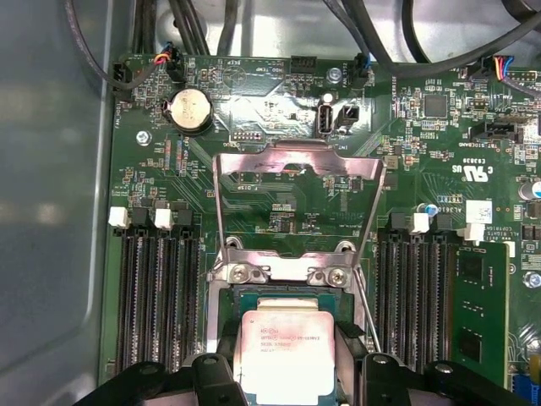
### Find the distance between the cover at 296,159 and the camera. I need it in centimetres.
16.4 centimetres

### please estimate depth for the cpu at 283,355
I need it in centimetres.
15.8 centimetres

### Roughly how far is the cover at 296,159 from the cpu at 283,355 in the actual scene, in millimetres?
94 millimetres

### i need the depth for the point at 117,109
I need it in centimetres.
16.9 centimetres

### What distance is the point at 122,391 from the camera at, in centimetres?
9.0 centimetres

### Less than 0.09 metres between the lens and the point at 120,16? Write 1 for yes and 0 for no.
0

